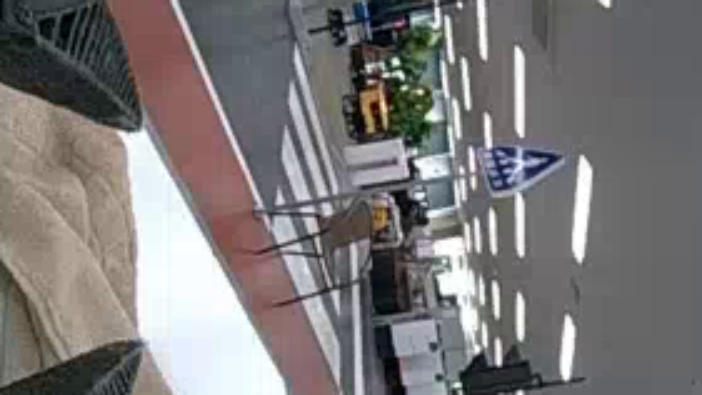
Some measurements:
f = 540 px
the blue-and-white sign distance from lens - 3.37 meters
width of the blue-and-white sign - 0.42 meters
